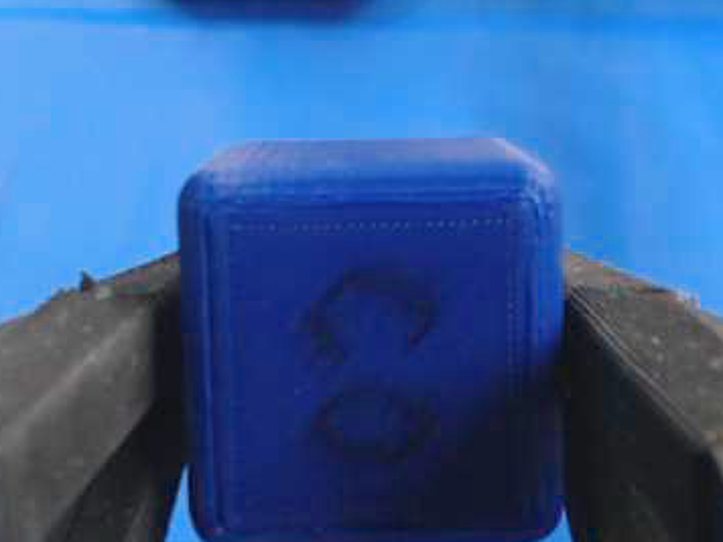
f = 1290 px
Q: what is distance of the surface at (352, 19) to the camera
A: The surface at (352, 19) sits about 59.6 cm away.
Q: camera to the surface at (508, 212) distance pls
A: Around 12.9 cm.
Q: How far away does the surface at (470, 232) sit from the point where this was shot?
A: 12.9 cm, roughly.
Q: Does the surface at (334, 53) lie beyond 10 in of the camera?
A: Yes
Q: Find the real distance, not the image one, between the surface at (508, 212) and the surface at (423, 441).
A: Best guess: 2.5 cm.
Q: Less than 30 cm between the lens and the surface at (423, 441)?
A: Yes
